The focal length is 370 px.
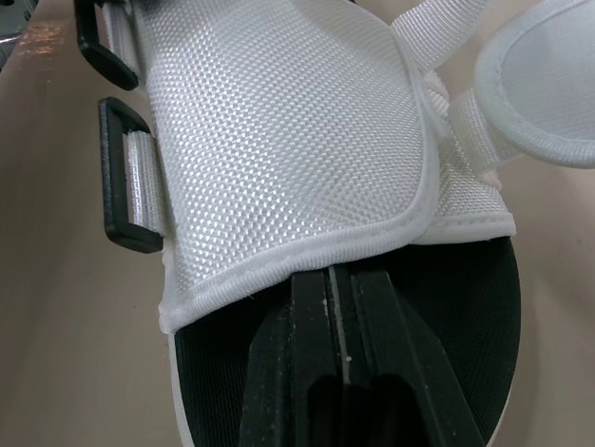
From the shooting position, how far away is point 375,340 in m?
0.060

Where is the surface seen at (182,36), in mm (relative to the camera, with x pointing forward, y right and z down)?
(102, -32, -51)

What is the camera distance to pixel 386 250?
0.084 metres

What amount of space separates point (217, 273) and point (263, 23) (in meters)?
0.070

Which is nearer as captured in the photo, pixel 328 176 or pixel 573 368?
pixel 328 176

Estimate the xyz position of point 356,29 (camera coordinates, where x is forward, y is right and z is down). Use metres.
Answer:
(0.113, 0.018, -0.060)

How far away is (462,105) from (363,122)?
4.0cm

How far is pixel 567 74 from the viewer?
3.60 inches

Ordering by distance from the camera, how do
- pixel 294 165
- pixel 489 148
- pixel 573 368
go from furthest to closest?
1. pixel 573 368
2. pixel 489 148
3. pixel 294 165

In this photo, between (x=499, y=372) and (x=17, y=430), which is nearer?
(x=499, y=372)

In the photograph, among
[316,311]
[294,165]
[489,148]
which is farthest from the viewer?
[489,148]

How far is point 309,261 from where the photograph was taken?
77 mm

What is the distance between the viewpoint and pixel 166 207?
3.65 inches

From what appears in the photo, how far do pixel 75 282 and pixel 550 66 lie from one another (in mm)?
182

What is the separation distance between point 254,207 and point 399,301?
0.037 metres

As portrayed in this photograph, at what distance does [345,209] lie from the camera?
0.272 feet

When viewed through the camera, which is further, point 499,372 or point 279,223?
point 499,372

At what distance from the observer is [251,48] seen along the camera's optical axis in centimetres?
10.1

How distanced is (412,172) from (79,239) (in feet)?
0.483

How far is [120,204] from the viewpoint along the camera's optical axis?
0.272ft

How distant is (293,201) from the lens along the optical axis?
8.2cm

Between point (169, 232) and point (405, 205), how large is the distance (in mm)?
58

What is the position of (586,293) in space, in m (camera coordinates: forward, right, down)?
(0.144, 0.114, 0.028)
